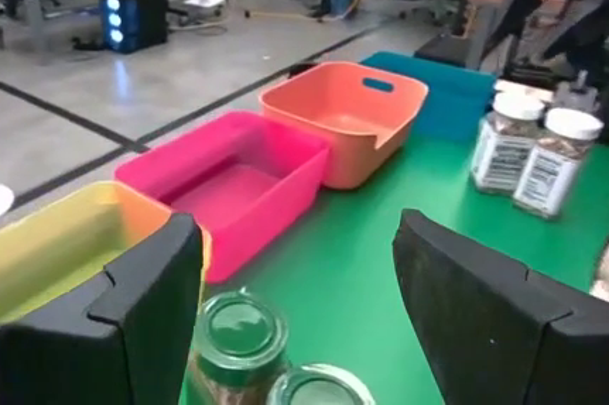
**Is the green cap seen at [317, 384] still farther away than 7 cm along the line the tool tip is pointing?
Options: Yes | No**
No

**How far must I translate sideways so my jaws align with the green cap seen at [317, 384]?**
Right 1.5 cm

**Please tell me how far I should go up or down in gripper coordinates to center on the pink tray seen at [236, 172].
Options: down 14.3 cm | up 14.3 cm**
down 14.3 cm

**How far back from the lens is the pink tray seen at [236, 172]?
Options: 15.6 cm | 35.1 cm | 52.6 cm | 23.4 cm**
52.6 cm

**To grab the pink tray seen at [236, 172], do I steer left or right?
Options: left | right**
left

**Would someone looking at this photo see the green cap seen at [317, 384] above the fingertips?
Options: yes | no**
no

